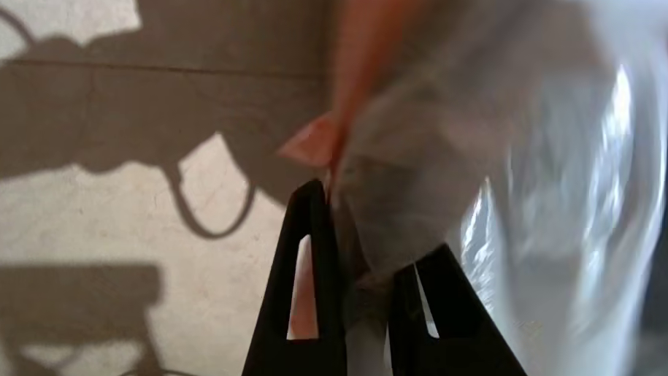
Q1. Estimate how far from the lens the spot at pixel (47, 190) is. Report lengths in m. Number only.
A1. 0.355

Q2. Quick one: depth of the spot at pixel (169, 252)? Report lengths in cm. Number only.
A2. 40.5

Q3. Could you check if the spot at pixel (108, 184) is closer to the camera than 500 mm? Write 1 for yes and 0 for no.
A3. 1

